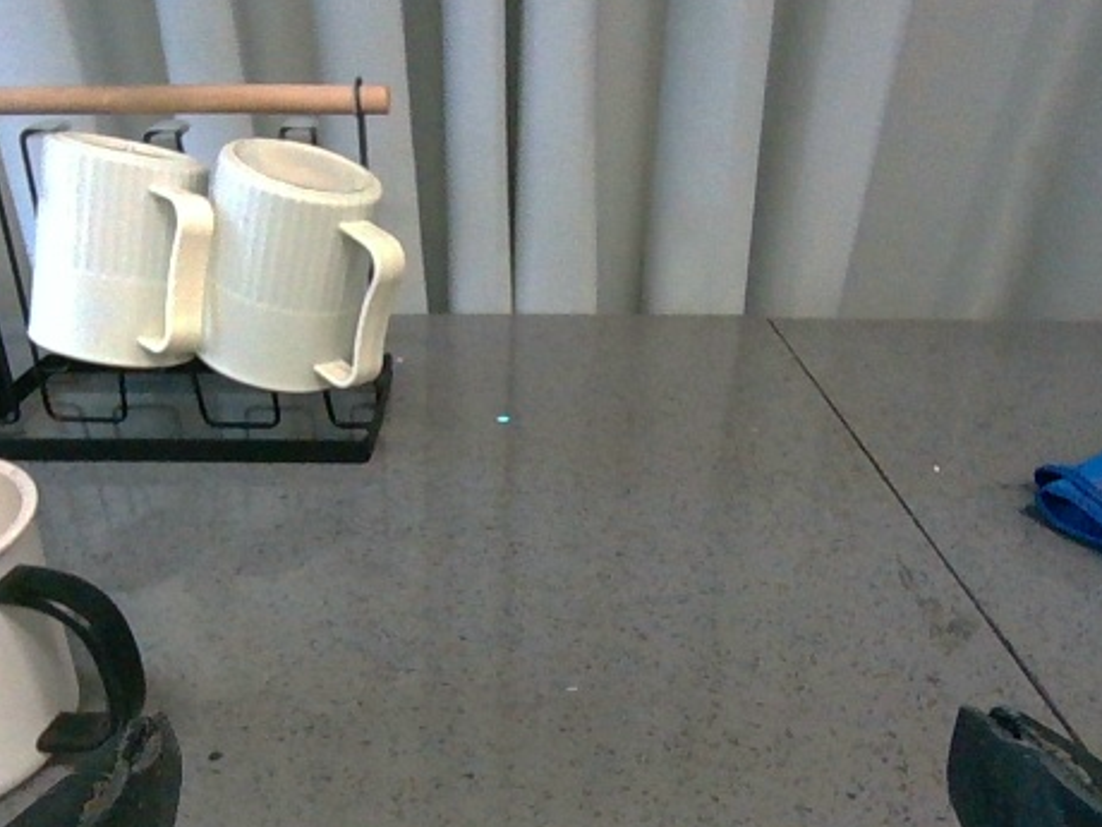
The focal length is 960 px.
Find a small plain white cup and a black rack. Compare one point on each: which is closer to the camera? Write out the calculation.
Small plain white cup: at (125, 214), depth ≈ 44.0 cm
Black rack: at (70, 411), depth ≈ 57.6 cm
Comparison: 44.0 < 57.6
Answer: small plain white cup
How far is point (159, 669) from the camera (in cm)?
36.2
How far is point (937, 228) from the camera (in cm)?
72.2
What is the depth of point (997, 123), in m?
0.684
